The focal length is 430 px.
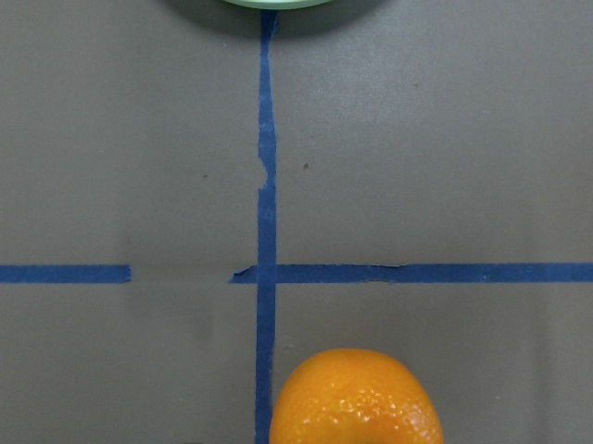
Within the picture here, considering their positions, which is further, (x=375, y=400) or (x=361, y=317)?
(x=361, y=317)

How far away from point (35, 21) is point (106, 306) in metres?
0.167

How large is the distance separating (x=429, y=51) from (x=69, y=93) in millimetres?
201

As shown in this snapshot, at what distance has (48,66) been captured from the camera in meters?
0.240

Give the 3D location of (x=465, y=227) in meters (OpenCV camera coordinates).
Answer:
(0.088, 0.003, 0.224)

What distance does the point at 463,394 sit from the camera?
21.6 cm

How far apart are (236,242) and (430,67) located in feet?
0.465

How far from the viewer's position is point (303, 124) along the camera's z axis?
23.2cm

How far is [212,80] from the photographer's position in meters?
0.236

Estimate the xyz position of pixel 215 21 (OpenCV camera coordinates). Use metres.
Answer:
(-0.046, -0.111, 0.239)

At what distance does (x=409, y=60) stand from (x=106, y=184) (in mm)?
178

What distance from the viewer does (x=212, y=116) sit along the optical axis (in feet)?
0.768

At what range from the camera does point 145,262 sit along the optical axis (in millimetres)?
228

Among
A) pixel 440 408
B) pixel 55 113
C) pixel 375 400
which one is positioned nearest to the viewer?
pixel 375 400

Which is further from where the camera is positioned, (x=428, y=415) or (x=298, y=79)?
(x=298, y=79)

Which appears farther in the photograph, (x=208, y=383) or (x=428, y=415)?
(x=208, y=383)

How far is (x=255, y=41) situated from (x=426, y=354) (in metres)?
0.191

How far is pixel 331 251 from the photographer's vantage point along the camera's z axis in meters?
0.225

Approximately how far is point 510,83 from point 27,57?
0.269 m

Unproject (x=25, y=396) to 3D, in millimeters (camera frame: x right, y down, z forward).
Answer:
(-143, 93, 224)

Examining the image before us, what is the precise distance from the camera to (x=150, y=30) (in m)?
0.240

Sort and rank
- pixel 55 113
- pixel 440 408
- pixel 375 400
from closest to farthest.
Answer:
pixel 375 400
pixel 440 408
pixel 55 113

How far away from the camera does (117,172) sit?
0.233 m
